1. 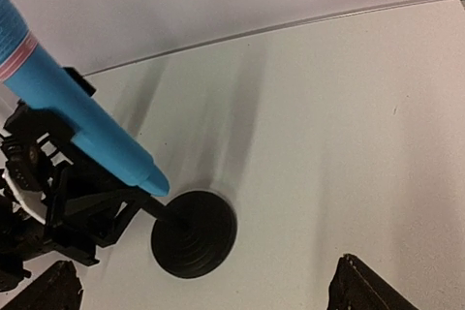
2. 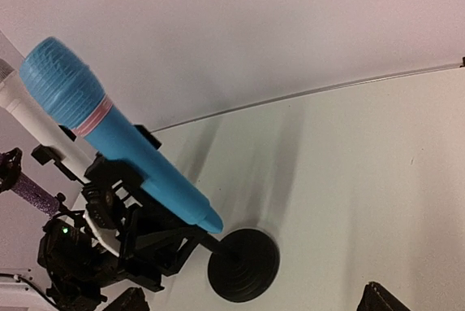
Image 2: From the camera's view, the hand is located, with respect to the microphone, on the right.
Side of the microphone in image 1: left.
